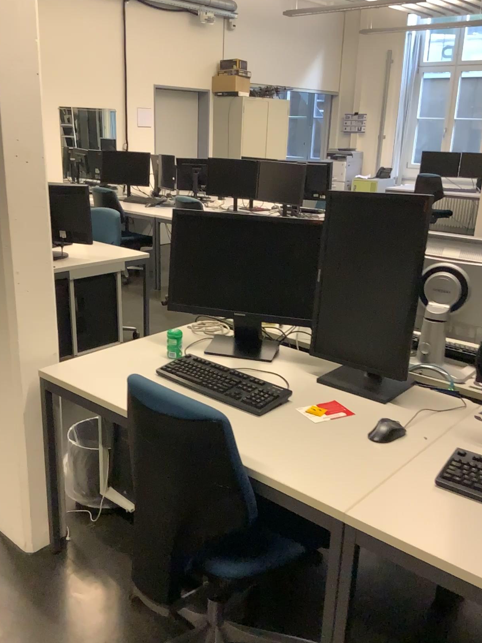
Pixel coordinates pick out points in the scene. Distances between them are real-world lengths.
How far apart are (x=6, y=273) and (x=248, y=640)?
52.2 inches

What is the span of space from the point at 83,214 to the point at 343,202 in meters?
2.49

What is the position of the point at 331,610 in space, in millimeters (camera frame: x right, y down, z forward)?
(213, 679, 1478)

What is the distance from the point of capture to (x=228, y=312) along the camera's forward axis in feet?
7.46

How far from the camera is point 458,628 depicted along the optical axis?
81.4 inches

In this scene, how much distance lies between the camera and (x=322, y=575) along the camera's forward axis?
176 cm

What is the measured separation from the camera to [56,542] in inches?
92.5

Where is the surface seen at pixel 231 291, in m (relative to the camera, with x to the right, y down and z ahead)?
(-0.03, -0.11, 2.26)

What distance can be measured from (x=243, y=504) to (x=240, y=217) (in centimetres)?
109

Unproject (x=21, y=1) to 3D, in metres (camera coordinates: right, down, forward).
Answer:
(-0.63, -0.92, 1.81)

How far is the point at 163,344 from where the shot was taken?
2.33 m

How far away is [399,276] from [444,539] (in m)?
0.84

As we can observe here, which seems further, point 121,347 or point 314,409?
point 121,347

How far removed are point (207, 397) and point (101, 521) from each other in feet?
3.02

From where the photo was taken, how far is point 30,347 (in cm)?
210

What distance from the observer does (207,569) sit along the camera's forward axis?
1644mm

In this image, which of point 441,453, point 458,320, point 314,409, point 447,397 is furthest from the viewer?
point 458,320

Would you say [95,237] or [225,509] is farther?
[95,237]

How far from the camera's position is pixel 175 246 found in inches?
90.4

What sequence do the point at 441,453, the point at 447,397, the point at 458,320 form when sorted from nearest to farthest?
the point at 441,453
the point at 447,397
the point at 458,320

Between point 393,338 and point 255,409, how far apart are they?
1.61 ft

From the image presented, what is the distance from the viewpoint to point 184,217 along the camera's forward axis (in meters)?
2.29
